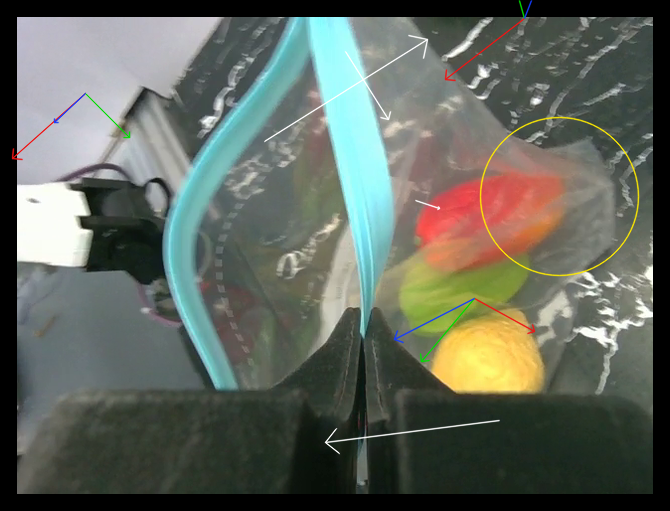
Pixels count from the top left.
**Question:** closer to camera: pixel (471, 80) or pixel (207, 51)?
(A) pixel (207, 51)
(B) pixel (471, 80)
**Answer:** B

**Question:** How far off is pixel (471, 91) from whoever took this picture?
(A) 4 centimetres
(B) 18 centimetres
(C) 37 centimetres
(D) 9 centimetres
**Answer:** C

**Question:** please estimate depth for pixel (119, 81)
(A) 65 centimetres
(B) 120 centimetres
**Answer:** A

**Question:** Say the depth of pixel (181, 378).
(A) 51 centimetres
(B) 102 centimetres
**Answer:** A

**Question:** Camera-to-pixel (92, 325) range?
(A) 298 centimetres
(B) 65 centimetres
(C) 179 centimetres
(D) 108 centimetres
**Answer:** B

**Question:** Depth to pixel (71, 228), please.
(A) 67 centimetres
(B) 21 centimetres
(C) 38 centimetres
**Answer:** C

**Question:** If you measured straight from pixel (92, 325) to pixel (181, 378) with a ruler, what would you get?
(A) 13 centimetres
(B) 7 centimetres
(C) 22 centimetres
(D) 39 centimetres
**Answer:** C

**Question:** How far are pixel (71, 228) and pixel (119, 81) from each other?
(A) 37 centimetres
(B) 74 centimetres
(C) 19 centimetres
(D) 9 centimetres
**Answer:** A

